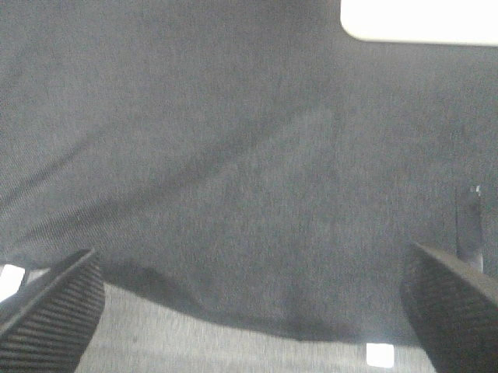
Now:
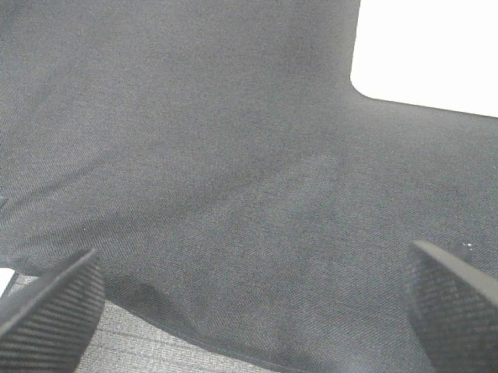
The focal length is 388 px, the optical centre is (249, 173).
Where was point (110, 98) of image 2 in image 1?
[85, 72]
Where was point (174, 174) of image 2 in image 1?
[163, 149]
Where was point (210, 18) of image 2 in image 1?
out of view
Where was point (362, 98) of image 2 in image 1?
[354, 41]
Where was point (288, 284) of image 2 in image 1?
[292, 251]
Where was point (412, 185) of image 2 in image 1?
[414, 131]
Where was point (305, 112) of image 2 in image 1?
[294, 63]
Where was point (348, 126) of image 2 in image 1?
[341, 74]
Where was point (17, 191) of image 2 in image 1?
[4, 186]
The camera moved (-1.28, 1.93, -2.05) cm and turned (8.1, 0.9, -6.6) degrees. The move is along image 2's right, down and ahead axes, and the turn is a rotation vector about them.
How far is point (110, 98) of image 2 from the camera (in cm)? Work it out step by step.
Same point in image 1: (85, 72)
Lens distortion: small
Corrected for the turn = (85, 72) rotated by (-8.1, -0.9, 6.6) degrees = (92, 110)
Shift in x = 92 − 110 = -18 px
Pixels from centre = 92 − 249 = -157 px
Depth = (focal length × move right − pixels from centre × move ahead) ÷ shift = (388 × (-1.28) − (-157) × (-2.05)) ÷ (-18) = (-496.64 − 321.85) ÷ (-18) = -818.49 ÷ (-18) = 45.5 cm
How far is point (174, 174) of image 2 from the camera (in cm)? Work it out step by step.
Same point in image 1: (163, 149)
Lens distortion: small
Corrected for the turn = (163, 149) rotated by (-8.1, -0.9, 6.6) degrees = (157, 194)
Shift in y = 194 − 174 = 20 px
Pixels from centre = 194 − 173 = 21 px
Depth = (focal length × move down − pixels from centre × move ahead) ÷ shift = (388 × 1.93 − 21 × (-2.05)) ÷ 20 = (748.84 − (-43.05)) ÷ 20 = 791.89 ÷ 20 = 39.6 cm
